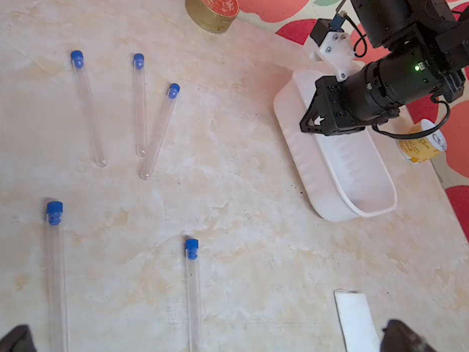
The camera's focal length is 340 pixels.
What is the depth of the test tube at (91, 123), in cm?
44.8
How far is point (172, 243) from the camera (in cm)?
40.3
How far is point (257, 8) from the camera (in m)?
0.722
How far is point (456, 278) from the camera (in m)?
0.631
